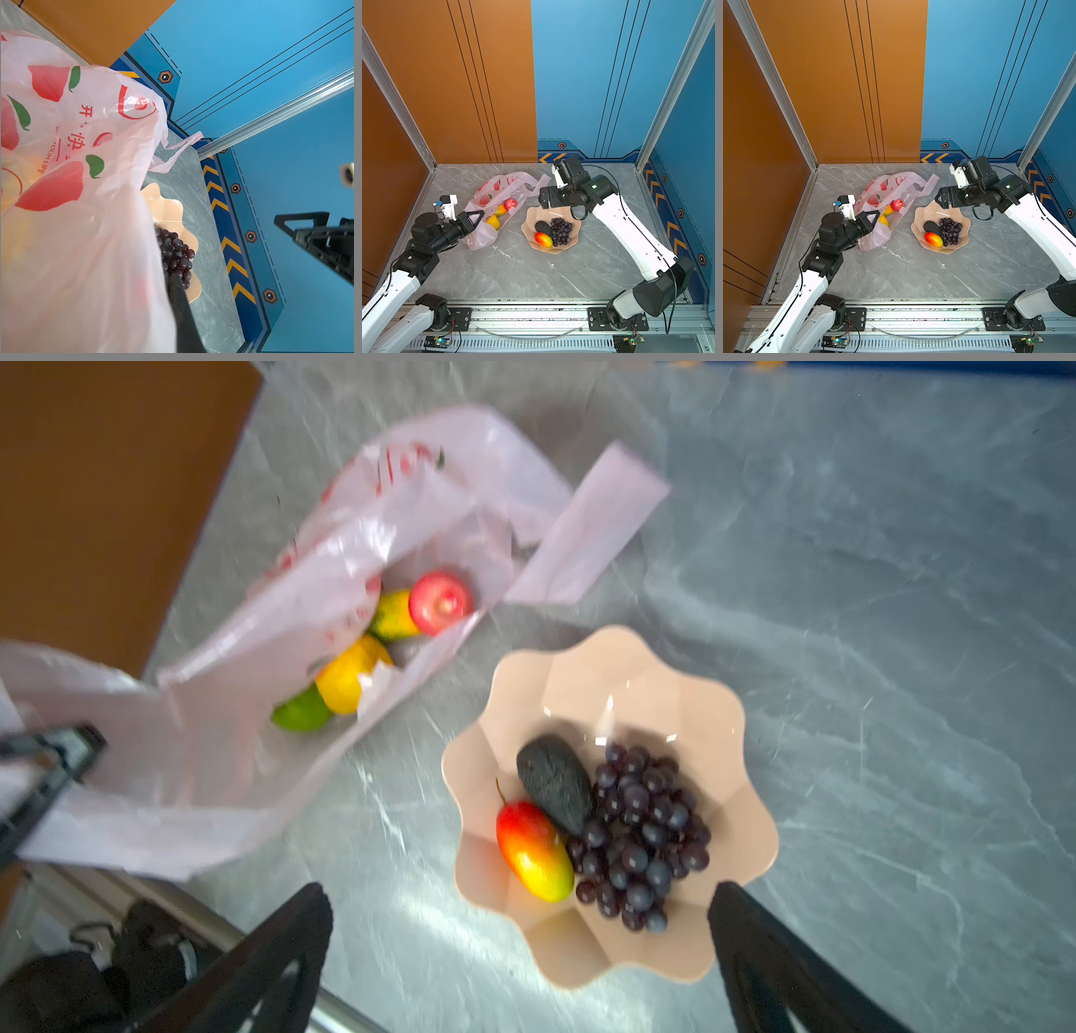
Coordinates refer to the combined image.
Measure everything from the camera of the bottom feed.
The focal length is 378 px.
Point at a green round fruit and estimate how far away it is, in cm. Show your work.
Pixel: (300, 709)
Edge pixels: (283, 728), (323, 701)
Apparent span = √((323 - 283)² + (728 - 701)²) = 48 px
True span ≈ 5.0 cm
Depth = focal length × true span / apparent span = 378 × 5.0 / 48 = 39.4 cm
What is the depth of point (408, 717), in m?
0.415
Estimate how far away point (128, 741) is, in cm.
22.9
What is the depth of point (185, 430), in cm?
55.5
